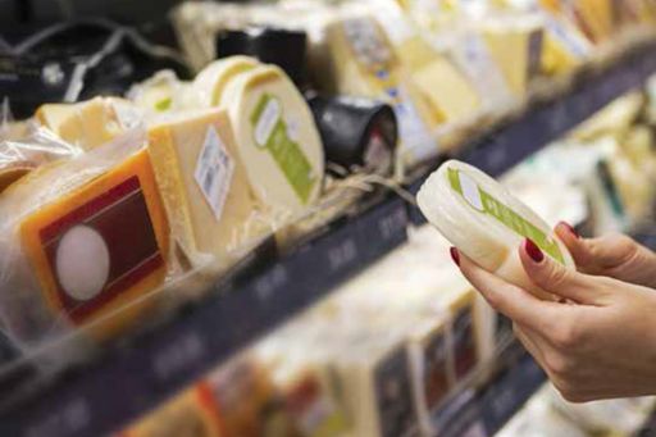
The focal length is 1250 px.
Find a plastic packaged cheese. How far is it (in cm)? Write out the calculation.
Pixel: (204, 187)
Edge pixels: (181, 113), (228, 267)
Size in pixels = √((228 - 181)² + (267 - 113)²) = 161 px
Actual size ≈ 12.4 cm
Distance from the camera = focal length × actual size / size in pixels = 1250 × 12.4 / 161 = 96.3 cm
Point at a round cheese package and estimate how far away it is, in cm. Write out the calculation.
Pixel: (487, 222)
Edge pixels: (428, 177), (573, 268)
Size in pixels = √((573 - 428)² + (268 - 177)²) = 171 px
Actual size ≈ 12.7 cm
Distance from the camera = focal length × actual size / size in pixels = 1250 × 12.7 / 171 = 92.8 cm
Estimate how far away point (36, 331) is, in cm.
82.5
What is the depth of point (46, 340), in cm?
81.2
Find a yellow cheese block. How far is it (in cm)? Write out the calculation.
Pixel: (100, 247)
Edge pixels: (44, 333), (146, 153)
Size in pixels = √((146 - 44)² + (333 - 153)²) = 207 px
Actual size ≈ 14.2 cm
Distance from the camera = focal length × actual size / size in pixels = 1250 × 14.2 / 207 = 85.7 cm
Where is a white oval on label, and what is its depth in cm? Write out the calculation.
Pixel: (82, 263)
Edge pixels: (81, 226), (83, 300)
Size in pixels = √((83 - 81)² + (300 - 226)²) = 74 px
Actual size ≈ 5.0 cm
Distance from the camera = focal length × actual size / size in pixels = 1250 × 5.0 / 74 = 84.5 cm
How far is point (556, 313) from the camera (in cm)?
91.1
